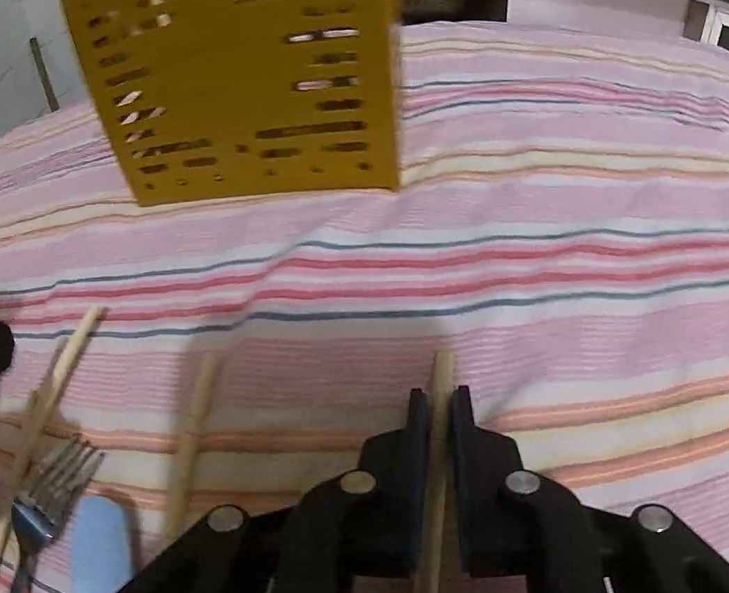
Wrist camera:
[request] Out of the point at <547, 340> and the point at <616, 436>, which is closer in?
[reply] point at <616, 436>
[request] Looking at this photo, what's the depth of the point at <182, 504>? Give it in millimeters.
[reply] 114
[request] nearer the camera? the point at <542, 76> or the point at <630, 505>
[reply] point at <630, 505>
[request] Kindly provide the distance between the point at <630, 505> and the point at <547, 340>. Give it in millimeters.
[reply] 61
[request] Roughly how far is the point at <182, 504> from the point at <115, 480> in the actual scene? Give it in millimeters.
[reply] 31
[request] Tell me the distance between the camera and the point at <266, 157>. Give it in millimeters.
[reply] 188
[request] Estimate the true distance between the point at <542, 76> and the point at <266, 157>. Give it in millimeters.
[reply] 189
